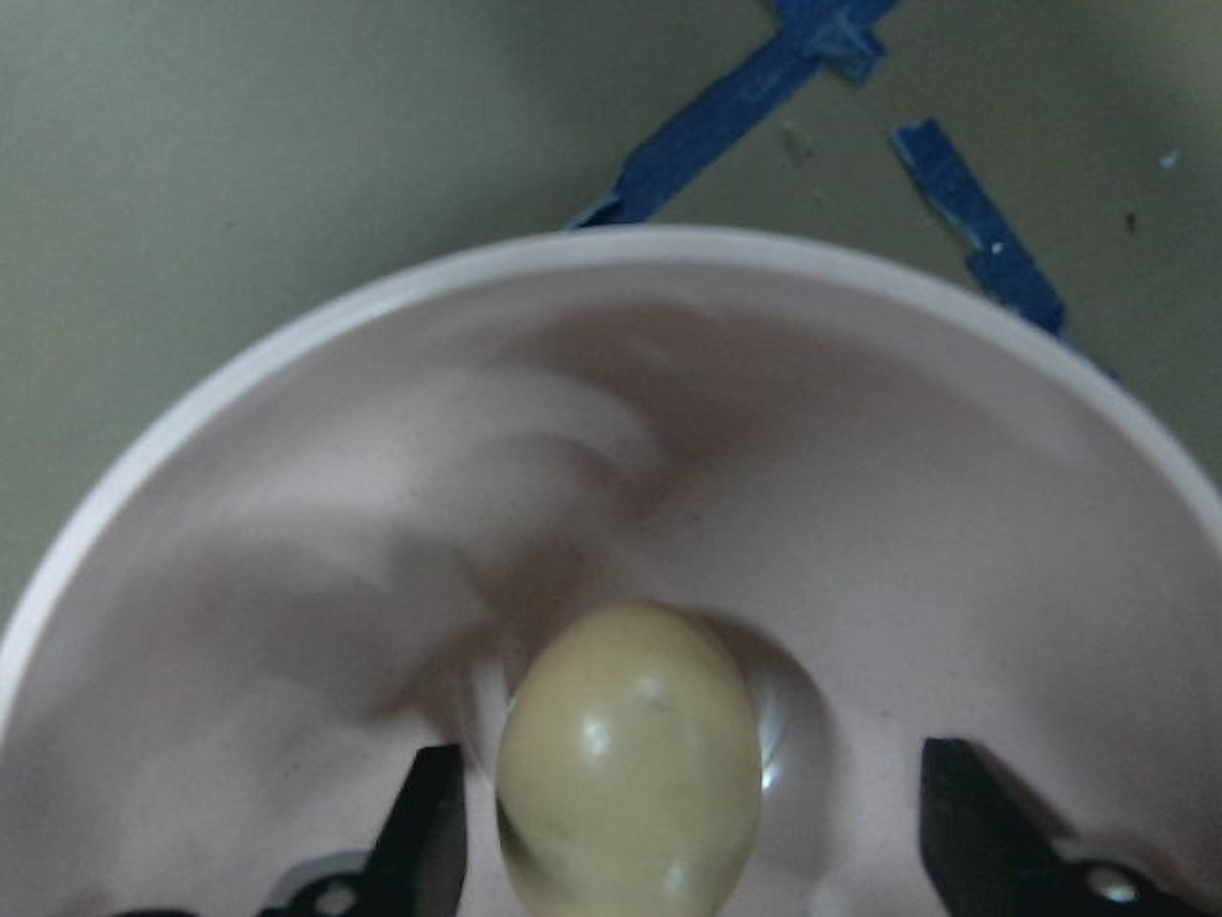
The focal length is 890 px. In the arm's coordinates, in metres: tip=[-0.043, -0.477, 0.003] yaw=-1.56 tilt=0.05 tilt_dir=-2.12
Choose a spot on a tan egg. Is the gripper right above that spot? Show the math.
Tan egg: pixel (631, 746)
Where the gripper would land: (684, 779)
Gap right in the image ~ -0.011 m
Gap up in the image ~ 0.021 m
Image right, in the arm's axes = (cos(yaw), sin(yaw)) = (cos(-1.56), sin(-1.56)) = (0.011, -1.000)
Image up, in the arm's axes = (-sin(yaw), cos(yaw)) = (1.000, 0.011)
Move = gap right * image right + gap up * image up = -0.011 * (0.011, -1.000) + 0.021 * (1.000, 0.011) = (0.021, 0.011) m
New position = tip + move = (-0.043, -0.477) + (0.021, 0.011) = (-0.022, -0.466) m
Distance to move = sqrt(0.021**2 + 0.011**2) = 0.024 m
Lined up (within 0.02 m)? 0.024 >= 0.02, so no
